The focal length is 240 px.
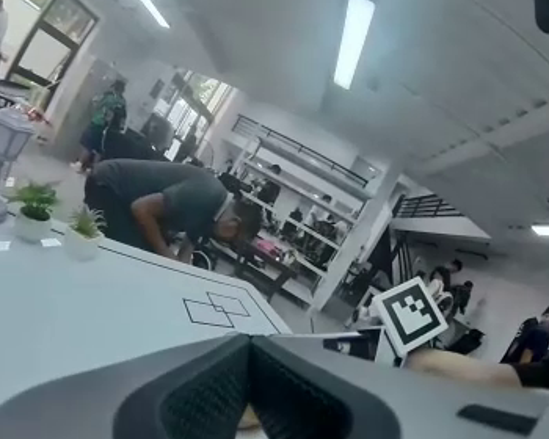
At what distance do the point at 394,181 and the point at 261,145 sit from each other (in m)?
2.158

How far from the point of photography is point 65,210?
6.084 feet

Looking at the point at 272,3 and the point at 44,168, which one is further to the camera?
the point at 44,168

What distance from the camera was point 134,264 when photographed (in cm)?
42.0

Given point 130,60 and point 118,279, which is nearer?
point 118,279

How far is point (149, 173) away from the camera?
967 millimetres

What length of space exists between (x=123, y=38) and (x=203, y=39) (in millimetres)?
1873

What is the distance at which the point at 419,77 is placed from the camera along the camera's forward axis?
79.75 inches

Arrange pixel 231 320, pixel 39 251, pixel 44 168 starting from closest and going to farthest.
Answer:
1. pixel 39 251
2. pixel 231 320
3. pixel 44 168

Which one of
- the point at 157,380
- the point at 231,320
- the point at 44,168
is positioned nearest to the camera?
the point at 157,380

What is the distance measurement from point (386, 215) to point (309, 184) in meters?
2.738

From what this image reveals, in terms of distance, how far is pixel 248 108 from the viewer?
4353 millimetres

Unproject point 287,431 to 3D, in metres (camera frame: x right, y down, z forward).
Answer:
(0.007, 0.078, 0.070)

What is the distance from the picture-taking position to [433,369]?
0.662ft

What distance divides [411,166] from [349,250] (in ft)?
5.476

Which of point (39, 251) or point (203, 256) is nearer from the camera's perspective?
point (39, 251)

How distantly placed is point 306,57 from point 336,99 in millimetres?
806

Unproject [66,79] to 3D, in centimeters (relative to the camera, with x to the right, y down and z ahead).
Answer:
(-336.0, -239.1, 271.0)

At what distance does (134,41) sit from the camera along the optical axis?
3.434m

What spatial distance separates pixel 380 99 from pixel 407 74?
62.7 centimetres

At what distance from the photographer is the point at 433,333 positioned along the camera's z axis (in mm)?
208

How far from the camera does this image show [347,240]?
3.580 m

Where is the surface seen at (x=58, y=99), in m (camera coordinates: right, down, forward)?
(-3.472, -2.031, 2.718)
